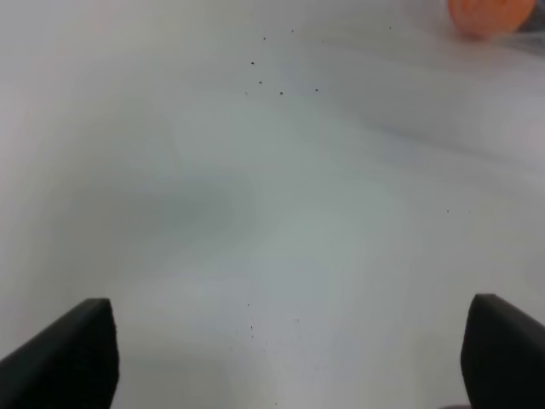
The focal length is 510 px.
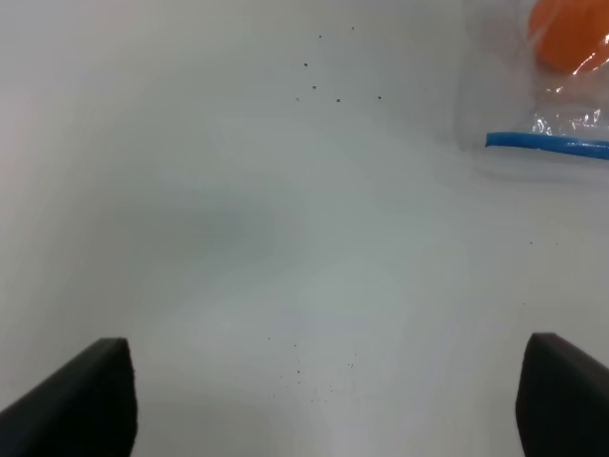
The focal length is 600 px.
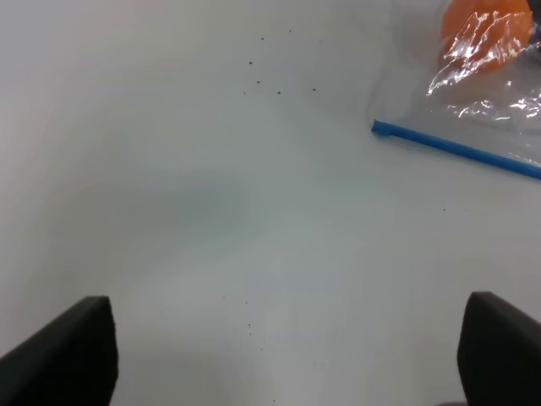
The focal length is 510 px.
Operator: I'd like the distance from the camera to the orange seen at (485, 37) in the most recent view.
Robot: Its depth is about 19.0in.
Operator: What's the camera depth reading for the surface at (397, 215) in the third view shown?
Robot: That's 16.7in.
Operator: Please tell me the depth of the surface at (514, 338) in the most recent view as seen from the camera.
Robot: It's about 3.9in away.
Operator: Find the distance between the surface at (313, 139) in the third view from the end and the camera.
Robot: Somewhere near 18.4in.
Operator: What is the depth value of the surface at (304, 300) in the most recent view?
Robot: About 14.9in from the camera.
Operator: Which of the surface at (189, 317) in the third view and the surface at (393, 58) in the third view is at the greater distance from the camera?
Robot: the surface at (393, 58) in the third view
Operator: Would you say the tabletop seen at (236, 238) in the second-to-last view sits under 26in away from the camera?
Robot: yes
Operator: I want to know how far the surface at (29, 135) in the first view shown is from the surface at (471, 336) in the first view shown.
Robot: It comes to 17.5in.
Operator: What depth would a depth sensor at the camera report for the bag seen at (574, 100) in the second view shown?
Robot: 19.4in.
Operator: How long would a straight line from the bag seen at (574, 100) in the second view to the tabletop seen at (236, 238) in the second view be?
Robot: About 11.7in apart.
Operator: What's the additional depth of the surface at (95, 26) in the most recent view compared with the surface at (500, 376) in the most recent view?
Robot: 16.8in.
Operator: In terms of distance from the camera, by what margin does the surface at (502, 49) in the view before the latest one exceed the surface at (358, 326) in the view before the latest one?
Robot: Depth difference is 5.6in.
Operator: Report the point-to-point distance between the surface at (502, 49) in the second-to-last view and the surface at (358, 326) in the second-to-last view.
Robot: Estimated: 11.6in.
